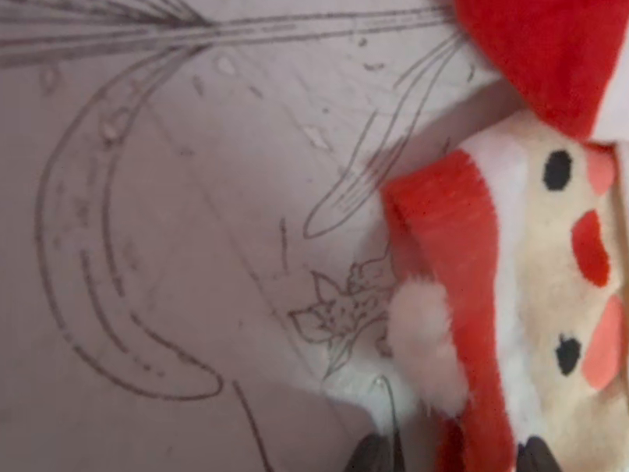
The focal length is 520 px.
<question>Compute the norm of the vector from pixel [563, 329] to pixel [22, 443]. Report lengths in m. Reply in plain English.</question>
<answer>The distance of pixel [563, 329] from pixel [22, 443] is about 0.083 meters.</answer>
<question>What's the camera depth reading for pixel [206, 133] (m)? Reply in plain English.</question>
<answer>Measured from the camera, pixel [206, 133] is 0.079 meters away.</answer>
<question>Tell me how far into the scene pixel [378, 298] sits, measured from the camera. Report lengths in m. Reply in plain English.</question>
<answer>Looking through the camera, pixel [378, 298] is about 0.093 meters away.</answer>
